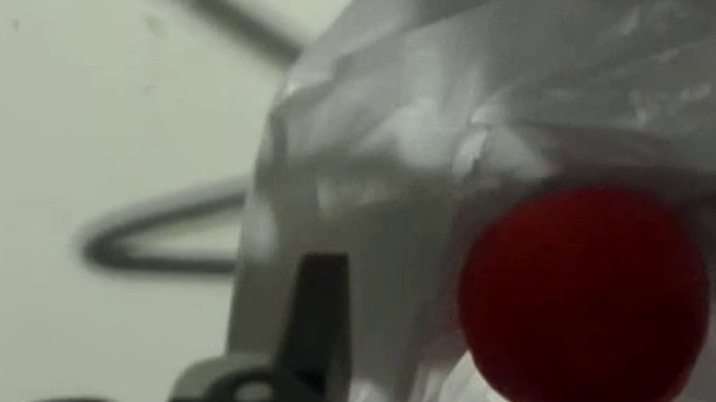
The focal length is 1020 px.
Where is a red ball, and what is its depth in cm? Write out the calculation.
Pixel: (581, 299)
Edge pixels: (458, 307), (708, 307)
Apparent size = 708 - 458 = 250 px
Real size ~ 4.4 cm
Distance = focal length * real size / apparent size = 1020 * 4.4 / 250 = 18.0 cm
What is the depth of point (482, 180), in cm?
18.6
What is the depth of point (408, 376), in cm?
18.6
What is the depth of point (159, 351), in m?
0.227
